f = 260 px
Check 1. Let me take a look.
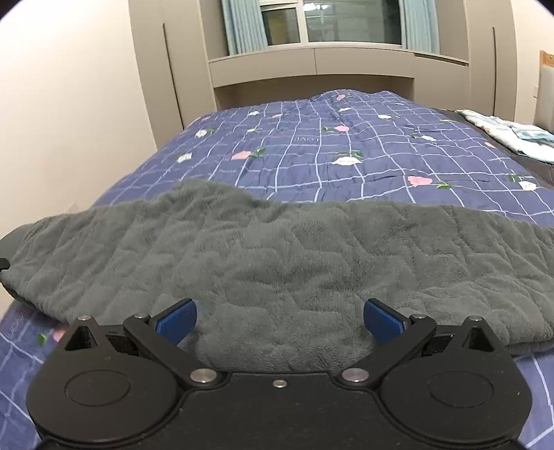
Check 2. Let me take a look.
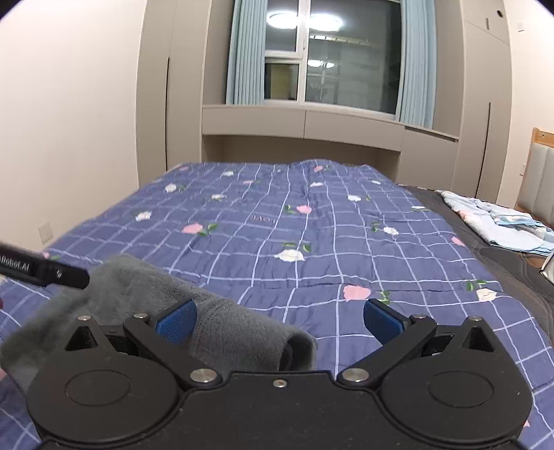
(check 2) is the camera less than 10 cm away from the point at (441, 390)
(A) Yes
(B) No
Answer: A
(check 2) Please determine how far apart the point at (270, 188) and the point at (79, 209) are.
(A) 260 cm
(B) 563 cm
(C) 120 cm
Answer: C
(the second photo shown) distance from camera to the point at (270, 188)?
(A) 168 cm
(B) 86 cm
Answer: B
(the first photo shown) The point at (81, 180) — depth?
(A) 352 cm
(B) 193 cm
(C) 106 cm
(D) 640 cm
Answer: C
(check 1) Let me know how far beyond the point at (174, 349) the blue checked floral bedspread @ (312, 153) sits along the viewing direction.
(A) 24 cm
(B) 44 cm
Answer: B
